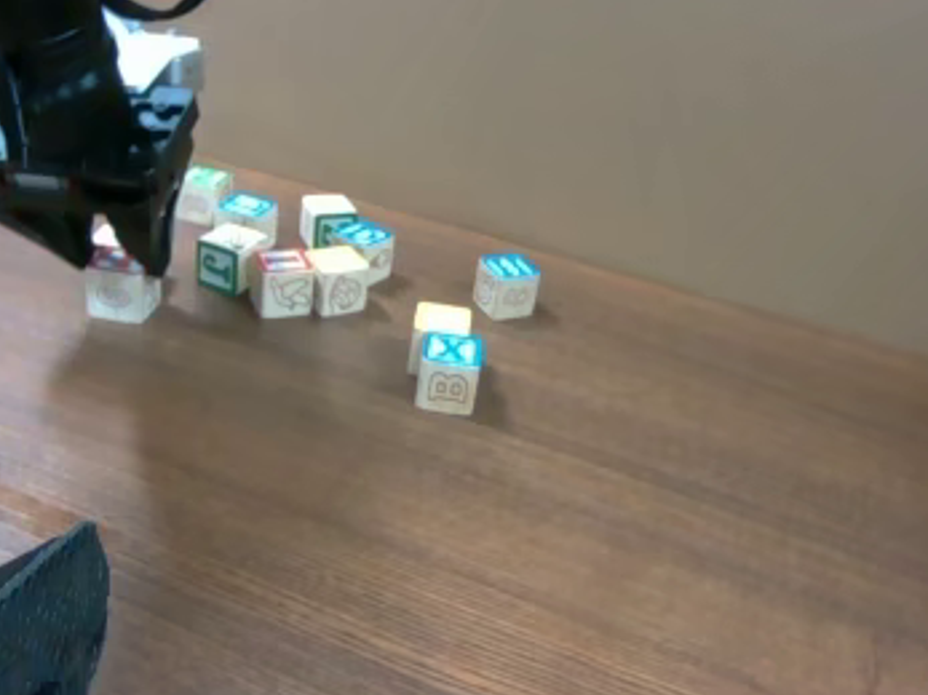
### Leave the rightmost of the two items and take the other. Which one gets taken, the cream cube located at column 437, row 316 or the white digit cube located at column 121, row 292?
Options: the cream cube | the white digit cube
the white digit cube

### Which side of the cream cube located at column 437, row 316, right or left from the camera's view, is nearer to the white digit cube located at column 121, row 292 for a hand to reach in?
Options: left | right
left

